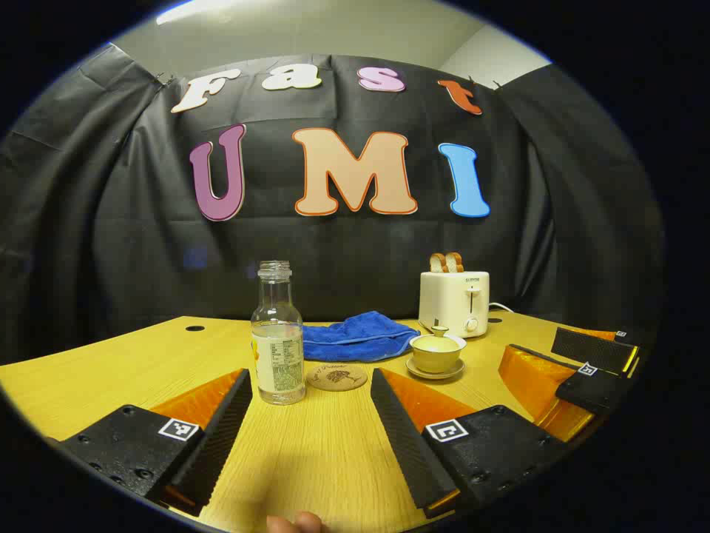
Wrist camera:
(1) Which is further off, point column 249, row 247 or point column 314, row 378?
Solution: point column 249, row 247
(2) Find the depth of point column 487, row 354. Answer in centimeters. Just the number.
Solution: 37.4
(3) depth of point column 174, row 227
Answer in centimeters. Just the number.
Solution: 56.2
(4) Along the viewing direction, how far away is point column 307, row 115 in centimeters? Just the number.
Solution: 59.0
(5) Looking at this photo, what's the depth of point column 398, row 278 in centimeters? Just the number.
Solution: 65.6
